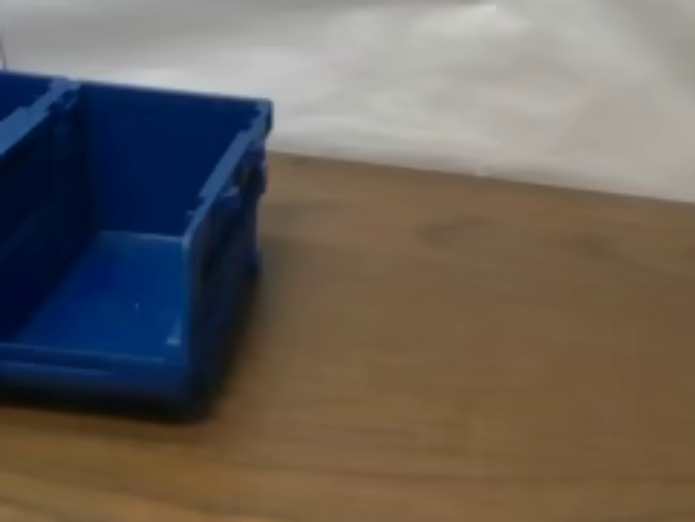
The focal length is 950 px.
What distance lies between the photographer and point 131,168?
0.50 metres

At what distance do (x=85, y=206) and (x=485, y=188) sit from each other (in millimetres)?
244

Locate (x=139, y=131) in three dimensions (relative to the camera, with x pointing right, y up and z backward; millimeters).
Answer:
(-100, 64, -489)

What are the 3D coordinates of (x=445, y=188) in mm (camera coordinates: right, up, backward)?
(63, 45, -597)

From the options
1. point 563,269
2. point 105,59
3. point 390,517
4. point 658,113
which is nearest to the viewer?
point 390,517

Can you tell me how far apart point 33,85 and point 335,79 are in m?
0.17

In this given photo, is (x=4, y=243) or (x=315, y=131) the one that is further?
(x=315, y=131)

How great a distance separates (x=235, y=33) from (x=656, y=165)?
0.27 meters

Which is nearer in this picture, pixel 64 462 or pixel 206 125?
pixel 64 462

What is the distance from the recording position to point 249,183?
424mm

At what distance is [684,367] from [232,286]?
0.705ft

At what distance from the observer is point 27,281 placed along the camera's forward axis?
434 mm

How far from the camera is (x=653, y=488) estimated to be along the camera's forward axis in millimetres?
360

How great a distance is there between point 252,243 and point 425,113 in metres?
0.18

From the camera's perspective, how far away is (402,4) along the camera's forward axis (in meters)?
0.55

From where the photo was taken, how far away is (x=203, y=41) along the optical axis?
22.78 inches

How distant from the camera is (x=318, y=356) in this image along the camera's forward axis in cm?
43.2

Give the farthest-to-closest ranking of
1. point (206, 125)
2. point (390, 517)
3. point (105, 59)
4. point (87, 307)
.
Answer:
point (105, 59)
point (206, 125)
point (87, 307)
point (390, 517)

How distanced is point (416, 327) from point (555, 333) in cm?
6.9

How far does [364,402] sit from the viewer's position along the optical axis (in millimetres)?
403

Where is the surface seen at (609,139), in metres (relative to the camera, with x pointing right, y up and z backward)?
(0.162, 0.075, -0.569)

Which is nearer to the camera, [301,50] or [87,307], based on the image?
[87,307]

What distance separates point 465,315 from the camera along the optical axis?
468mm
